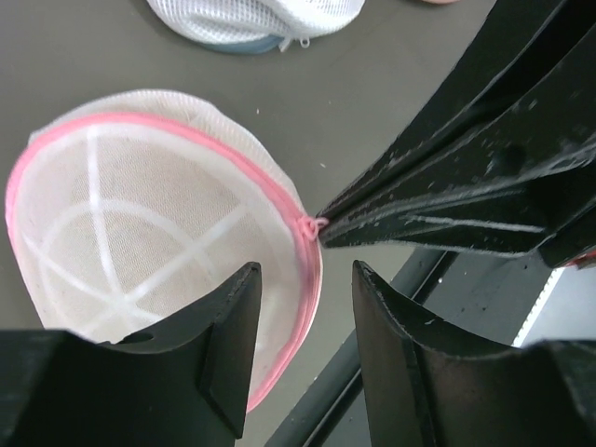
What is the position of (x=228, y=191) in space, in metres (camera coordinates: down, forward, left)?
(-0.013, 0.141, 0.029)

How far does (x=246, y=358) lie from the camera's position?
115 millimetres

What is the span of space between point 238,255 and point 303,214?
0.030 metres

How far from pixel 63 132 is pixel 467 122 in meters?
0.145

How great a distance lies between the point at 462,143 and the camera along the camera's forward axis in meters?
0.099

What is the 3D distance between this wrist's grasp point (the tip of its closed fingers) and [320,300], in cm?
17.1

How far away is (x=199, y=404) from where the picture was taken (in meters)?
0.068

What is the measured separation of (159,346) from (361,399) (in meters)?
0.297

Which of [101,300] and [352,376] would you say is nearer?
[101,300]

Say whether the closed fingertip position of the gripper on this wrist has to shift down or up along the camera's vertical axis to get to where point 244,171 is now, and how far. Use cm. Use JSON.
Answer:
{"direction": "up", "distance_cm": 3.9}

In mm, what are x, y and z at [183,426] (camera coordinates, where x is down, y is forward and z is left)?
(37, 66, 22)

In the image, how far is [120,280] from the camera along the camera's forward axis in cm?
14.5

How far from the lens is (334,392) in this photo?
31.8 cm

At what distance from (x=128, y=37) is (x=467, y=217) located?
27.4cm

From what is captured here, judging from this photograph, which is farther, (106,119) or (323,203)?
(323,203)

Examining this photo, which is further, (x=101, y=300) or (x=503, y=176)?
(x=101, y=300)

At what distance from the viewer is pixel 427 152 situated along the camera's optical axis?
110 mm

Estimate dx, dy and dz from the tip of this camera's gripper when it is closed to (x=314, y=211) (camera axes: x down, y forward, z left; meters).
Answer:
(-0.030, 0.167, -0.009)

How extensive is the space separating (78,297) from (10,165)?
0.488 ft

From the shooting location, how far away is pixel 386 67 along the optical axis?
35.5 cm

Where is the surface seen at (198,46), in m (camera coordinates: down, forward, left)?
(-0.142, 0.288, 0.083)

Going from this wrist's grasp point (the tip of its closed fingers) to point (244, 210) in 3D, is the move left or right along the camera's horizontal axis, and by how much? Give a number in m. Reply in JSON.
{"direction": "left", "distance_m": 0.024}

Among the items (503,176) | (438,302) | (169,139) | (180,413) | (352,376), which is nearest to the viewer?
(180,413)

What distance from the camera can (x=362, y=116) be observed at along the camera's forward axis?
0.341 m

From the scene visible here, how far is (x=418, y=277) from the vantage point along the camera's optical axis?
35.7 cm

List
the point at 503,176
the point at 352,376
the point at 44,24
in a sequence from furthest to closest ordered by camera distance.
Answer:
the point at 352,376 → the point at 44,24 → the point at 503,176

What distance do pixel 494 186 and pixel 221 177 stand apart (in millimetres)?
94
